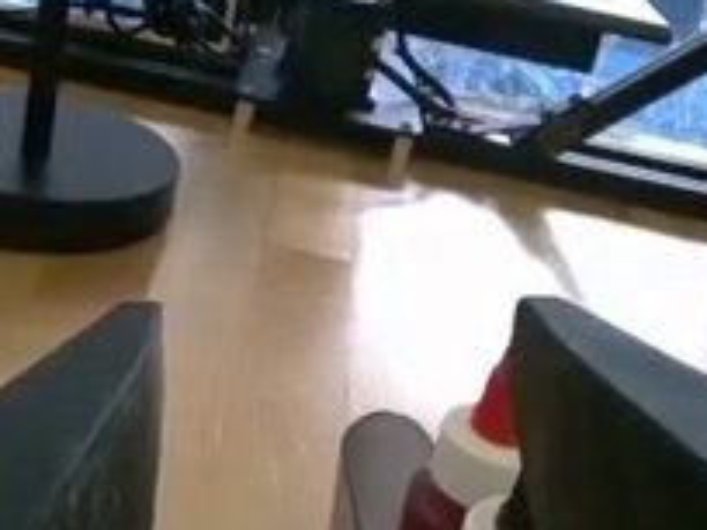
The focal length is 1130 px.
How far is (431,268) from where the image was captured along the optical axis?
625 mm

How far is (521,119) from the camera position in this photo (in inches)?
32.57

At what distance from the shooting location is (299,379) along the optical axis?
0.487 metres

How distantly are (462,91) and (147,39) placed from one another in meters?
0.245

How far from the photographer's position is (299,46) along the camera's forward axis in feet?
2.505

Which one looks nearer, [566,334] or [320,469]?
[566,334]

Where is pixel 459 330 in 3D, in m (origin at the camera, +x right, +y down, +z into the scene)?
(0.050, 0.031, 0.567)

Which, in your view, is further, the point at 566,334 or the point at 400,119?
the point at 400,119

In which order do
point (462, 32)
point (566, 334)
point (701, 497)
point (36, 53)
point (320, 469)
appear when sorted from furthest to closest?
point (462, 32)
point (36, 53)
point (320, 469)
point (566, 334)
point (701, 497)

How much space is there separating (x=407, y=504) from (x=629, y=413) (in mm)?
206

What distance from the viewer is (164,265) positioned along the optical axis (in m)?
0.548

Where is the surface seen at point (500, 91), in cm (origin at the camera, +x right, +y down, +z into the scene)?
(11.0, -13.4, 87.1)

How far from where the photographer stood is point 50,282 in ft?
1.656

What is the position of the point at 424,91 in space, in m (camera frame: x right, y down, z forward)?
(0.049, -0.126, 0.813)

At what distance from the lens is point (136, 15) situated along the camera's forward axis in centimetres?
85.7

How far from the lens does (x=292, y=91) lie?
2.534 ft

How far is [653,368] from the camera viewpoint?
9.0 centimetres

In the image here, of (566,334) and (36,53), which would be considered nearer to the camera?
(566,334)

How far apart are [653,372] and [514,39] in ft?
3.380

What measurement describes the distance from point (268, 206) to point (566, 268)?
6.92 inches

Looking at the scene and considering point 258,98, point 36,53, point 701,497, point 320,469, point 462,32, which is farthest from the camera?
point 462,32

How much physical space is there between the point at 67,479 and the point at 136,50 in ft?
2.518

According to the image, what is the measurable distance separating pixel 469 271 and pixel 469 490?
0.364m
